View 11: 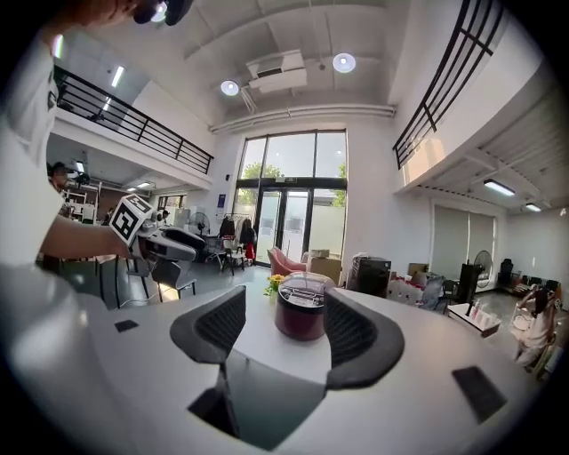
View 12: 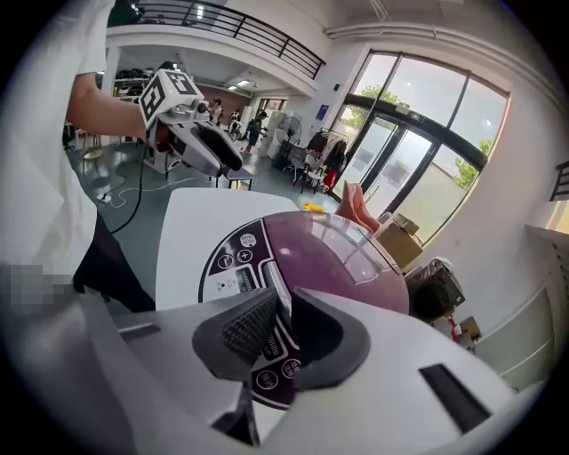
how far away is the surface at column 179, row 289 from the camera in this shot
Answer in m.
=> 0.24m
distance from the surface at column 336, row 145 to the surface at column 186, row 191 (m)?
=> 3.16m
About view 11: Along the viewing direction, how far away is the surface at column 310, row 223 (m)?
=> 3.63m
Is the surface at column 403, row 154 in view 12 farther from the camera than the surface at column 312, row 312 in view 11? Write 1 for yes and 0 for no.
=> 1
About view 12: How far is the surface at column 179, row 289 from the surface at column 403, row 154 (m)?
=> 3.54m
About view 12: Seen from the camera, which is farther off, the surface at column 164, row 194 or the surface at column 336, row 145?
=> the surface at column 336, row 145
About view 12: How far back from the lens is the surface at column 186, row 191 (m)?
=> 0.47m
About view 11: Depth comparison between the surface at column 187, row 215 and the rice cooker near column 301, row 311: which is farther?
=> the surface at column 187, row 215
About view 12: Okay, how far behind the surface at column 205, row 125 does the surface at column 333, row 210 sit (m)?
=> 2.80m
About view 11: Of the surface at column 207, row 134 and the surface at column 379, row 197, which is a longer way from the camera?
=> the surface at column 207, row 134
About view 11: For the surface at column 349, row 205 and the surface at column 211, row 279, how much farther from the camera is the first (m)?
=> 0.57m
